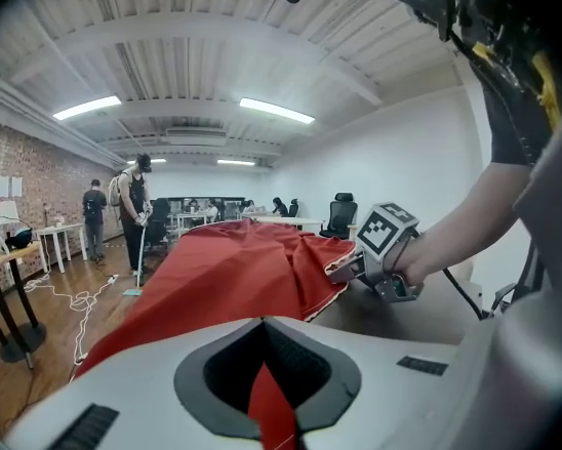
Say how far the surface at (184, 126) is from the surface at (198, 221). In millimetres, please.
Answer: roughly 2617 millimetres
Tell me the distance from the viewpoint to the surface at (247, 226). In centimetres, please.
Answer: I'd estimate 82 centimetres.
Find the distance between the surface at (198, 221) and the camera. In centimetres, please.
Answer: Somewhere near 419 centimetres.
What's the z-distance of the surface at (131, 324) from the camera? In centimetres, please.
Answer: About 14 centimetres from the camera.
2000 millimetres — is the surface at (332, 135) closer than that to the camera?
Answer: No.
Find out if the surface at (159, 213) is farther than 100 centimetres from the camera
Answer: Yes.
